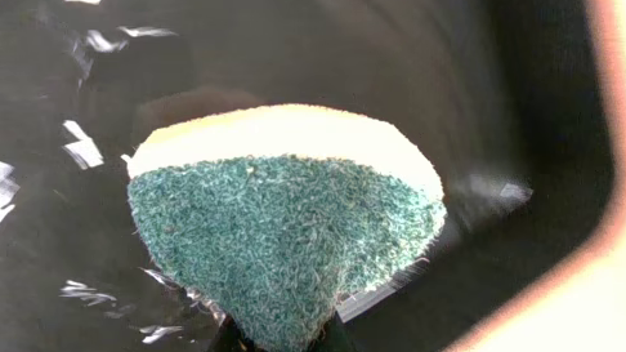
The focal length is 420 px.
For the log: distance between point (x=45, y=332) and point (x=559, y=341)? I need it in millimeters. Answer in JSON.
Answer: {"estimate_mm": 247}
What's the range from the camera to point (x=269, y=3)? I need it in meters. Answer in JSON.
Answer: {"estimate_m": 0.137}
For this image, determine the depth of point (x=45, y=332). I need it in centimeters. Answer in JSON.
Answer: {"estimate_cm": 13.4}
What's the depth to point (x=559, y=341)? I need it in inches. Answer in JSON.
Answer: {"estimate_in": 9.3}
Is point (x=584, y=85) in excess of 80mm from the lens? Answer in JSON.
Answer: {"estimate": true}
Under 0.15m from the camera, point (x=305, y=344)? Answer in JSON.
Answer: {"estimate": true}
